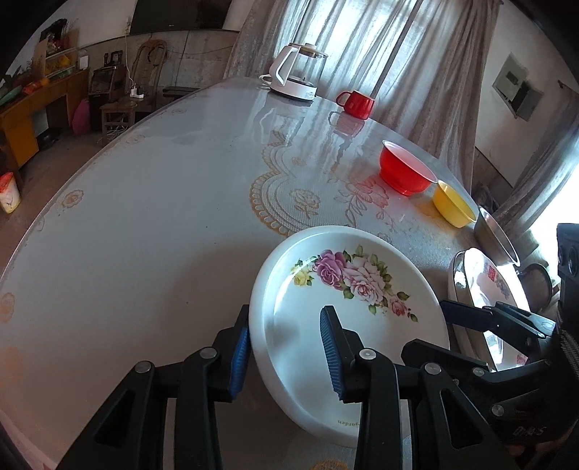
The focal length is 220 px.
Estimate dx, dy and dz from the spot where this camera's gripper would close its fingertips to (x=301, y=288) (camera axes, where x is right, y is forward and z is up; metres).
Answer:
(0.010, 0.016, 0.011)

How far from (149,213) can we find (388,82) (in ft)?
6.40

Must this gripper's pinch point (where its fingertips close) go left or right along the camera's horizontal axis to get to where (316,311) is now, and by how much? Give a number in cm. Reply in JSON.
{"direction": "right", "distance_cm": 2.0}

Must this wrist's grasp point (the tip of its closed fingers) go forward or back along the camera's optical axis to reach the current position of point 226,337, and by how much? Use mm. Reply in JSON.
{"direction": "back", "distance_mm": 41}

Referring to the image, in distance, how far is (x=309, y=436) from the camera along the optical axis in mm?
94

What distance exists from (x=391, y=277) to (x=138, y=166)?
261 mm

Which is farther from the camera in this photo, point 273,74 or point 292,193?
point 273,74

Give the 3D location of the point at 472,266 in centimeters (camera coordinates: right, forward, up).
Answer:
(22.7, 20.3, -1.8)

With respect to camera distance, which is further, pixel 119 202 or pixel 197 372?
pixel 119 202

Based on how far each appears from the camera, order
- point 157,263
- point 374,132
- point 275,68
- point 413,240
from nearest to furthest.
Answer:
point 157,263
point 413,240
point 275,68
point 374,132

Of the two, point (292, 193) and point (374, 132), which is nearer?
point (292, 193)

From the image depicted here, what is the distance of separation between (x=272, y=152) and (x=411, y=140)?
1802 mm

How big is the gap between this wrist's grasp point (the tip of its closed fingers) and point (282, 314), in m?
0.005

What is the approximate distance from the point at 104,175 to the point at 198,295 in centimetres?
16.8

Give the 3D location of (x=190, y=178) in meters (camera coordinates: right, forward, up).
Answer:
(-0.092, 0.189, 0.070)

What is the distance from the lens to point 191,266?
0.453ft

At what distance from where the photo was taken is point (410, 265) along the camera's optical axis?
0.17m

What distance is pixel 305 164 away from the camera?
0.27 metres

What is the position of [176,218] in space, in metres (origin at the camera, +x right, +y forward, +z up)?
(-0.087, 0.157, 0.027)

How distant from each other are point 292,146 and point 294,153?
0.02 meters

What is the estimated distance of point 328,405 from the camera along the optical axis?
0.10 meters

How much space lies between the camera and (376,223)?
0.24m

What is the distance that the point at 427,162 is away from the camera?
60.2 centimetres

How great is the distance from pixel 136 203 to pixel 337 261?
0.561ft

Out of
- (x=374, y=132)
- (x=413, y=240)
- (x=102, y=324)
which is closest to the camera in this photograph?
(x=102, y=324)

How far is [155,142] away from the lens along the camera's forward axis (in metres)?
0.21

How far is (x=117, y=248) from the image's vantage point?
12.4 cm
